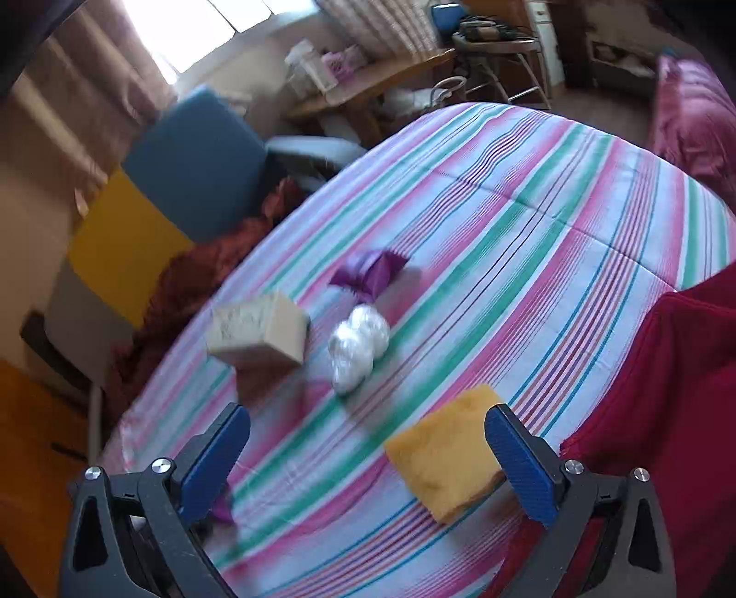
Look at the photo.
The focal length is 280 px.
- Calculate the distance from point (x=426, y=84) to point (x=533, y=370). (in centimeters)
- They're about 105.4 centimeters apart.
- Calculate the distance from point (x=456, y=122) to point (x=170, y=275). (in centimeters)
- They're about 58.4 centimeters apart.
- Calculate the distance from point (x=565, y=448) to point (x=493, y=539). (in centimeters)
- They're about 6.9 centimeters apart.
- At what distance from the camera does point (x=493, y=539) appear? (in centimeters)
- I'd estimate 11.8 centimeters.
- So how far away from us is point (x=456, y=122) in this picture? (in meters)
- Its depth is about 0.343 meters.
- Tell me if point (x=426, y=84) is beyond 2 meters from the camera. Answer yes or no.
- No.
